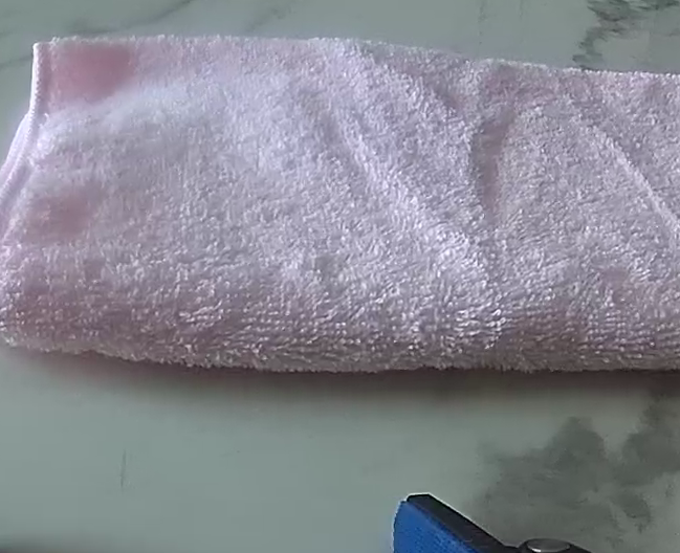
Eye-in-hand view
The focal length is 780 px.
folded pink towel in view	yes
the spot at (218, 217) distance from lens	208mm
